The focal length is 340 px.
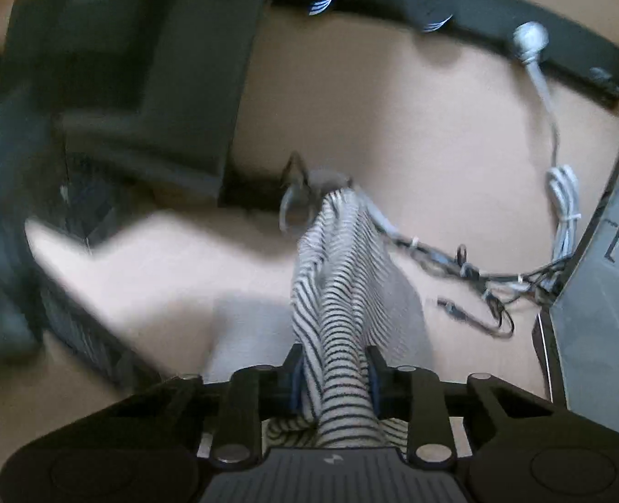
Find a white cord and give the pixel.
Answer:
(558, 190)

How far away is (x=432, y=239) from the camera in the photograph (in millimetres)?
443

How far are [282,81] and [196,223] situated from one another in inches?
9.29

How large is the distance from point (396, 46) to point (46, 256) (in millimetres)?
518

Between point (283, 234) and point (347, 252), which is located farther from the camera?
point (283, 234)

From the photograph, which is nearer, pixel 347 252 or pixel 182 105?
pixel 347 252

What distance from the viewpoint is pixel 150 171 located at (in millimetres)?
369

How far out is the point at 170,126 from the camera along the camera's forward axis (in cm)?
33.2

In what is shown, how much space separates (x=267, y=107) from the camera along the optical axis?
1.586 ft

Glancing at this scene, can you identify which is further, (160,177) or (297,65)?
(297,65)

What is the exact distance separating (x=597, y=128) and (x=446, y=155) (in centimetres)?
20.6

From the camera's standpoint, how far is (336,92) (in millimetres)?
430

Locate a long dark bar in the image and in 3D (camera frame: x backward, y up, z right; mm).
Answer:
(467, 25), at (-302, 268, 174)

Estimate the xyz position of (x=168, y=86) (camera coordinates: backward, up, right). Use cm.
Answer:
(-31.7, 17.9, -15.4)

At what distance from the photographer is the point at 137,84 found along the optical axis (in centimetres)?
33.9

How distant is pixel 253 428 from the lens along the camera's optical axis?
0.206ft

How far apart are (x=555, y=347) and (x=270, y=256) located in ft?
1.06

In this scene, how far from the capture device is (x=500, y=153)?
0.36m

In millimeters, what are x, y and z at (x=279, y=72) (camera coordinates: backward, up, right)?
(-451, 263, -48)
